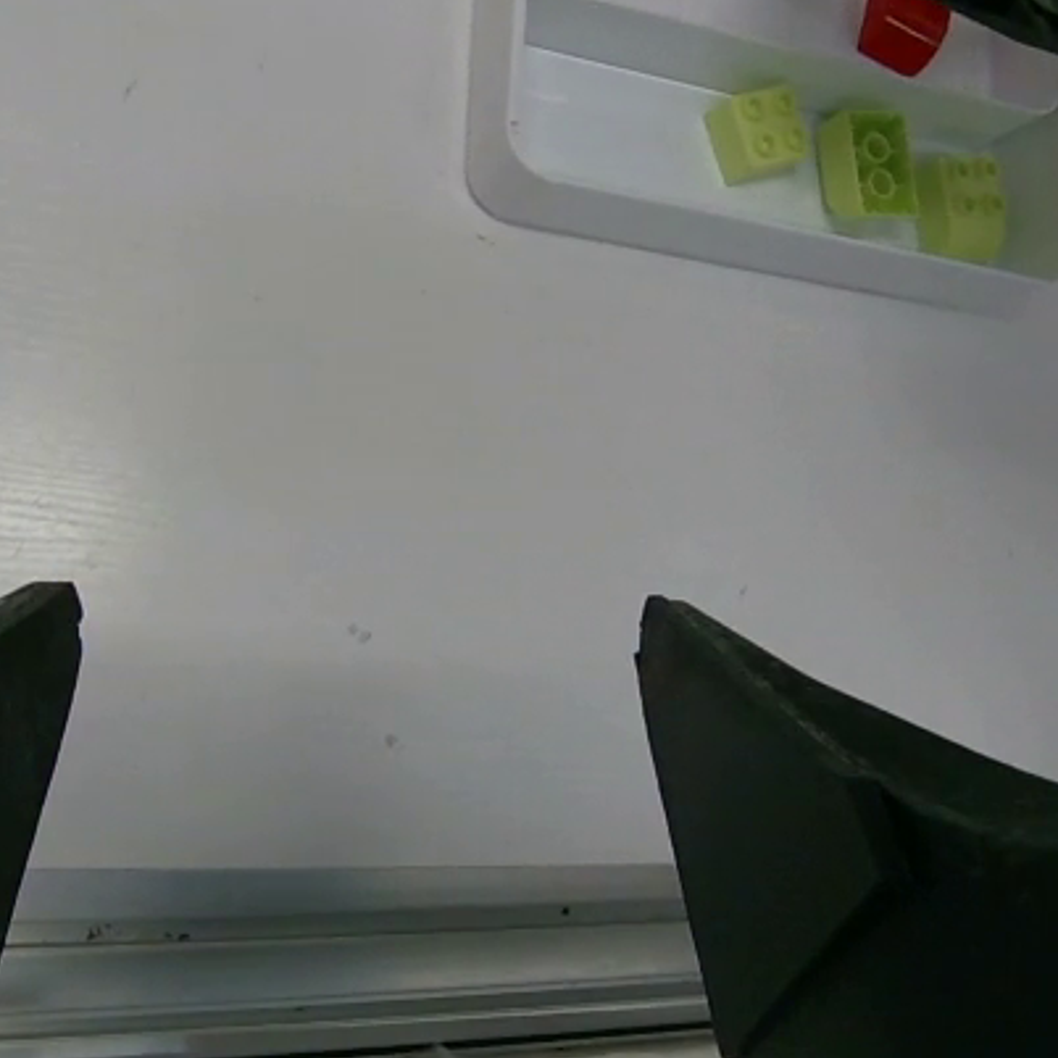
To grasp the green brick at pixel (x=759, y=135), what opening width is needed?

~36 mm

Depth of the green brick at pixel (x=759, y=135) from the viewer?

~421 mm

